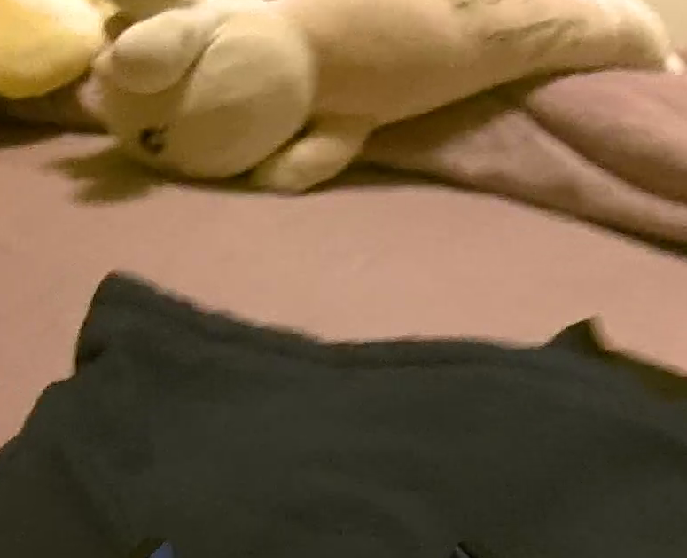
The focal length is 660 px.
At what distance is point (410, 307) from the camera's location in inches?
15.99

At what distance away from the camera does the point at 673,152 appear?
0.56m

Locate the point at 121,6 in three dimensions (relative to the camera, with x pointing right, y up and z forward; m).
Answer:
(-0.179, 0.235, 0.502)

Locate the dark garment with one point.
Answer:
(395, 451)

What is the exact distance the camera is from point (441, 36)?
0.56 m

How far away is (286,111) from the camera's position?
547 mm

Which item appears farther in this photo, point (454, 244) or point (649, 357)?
point (454, 244)

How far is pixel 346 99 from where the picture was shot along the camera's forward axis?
0.57 meters

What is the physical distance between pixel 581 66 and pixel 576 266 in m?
0.26

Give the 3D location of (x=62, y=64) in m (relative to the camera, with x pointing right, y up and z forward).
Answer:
(-0.276, 0.227, 0.605)

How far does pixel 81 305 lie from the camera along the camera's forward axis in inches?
14.19

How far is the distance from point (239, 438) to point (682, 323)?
1.264 feet

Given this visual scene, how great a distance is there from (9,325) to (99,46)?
419 mm

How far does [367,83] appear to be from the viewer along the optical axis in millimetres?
563

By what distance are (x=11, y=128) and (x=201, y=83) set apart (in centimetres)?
28.0

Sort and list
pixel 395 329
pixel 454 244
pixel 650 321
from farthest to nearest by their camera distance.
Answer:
pixel 454 244 > pixel 650 321 > pixel 395 329

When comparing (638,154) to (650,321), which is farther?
(638,154)

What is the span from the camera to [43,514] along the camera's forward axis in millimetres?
148
